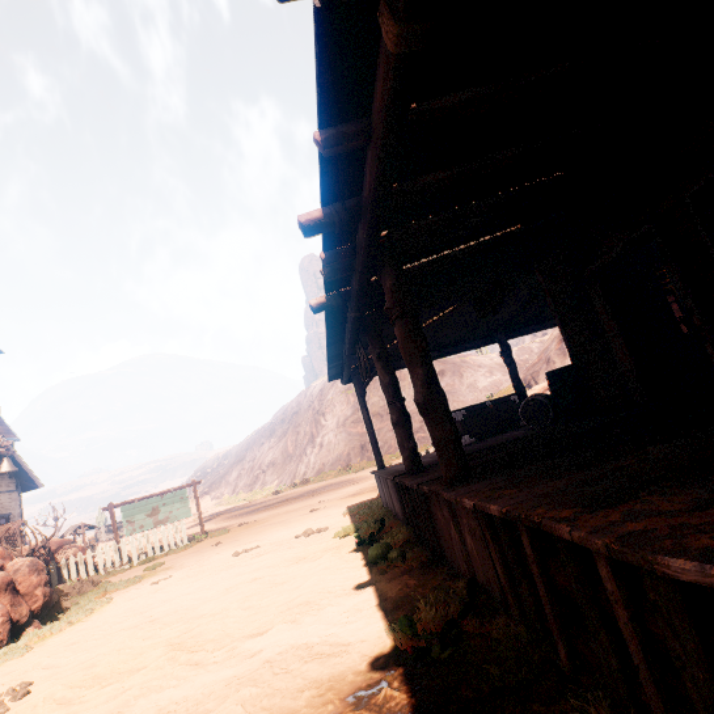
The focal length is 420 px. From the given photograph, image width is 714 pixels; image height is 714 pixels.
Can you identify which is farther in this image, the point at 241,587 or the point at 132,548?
the point at 132,548

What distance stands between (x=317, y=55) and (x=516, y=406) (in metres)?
9.86

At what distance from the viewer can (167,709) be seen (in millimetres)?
3477

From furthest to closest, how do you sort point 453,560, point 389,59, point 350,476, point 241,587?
point 350,476
point 241,587
point 453,560
point 389,59

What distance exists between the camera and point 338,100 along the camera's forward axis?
2674 millimetres

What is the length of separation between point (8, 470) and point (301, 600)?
25210 millimetres

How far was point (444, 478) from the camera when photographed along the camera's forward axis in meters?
4.25

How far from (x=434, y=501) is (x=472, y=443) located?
5.43 m

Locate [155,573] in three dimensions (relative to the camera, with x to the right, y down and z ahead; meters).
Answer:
(-5.47, 5.91, 11.59)

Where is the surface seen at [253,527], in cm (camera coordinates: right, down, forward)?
(-378, 632, 1560)

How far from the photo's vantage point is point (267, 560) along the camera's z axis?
27.9ft

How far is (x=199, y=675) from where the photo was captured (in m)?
3.96

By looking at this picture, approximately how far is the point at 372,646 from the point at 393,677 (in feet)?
1.89

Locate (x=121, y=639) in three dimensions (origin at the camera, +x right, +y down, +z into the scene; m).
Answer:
(-3.30, 3.99, 6.00)

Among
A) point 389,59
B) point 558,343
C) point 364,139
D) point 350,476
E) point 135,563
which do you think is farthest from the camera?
point 350,476

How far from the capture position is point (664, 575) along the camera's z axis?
126 cm

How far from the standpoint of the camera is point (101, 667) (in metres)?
5.03

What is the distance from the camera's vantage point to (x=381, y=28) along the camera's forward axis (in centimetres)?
212

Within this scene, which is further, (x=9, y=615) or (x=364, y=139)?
(x=9, y=615)

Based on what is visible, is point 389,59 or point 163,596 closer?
point 389,59

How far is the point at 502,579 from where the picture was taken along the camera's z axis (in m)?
3.02

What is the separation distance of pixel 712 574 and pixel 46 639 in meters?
9.98

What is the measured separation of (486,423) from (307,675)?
25.5 feet
